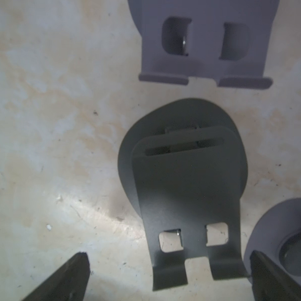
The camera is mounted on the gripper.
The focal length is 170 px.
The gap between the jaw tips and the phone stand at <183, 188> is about 36 mm.
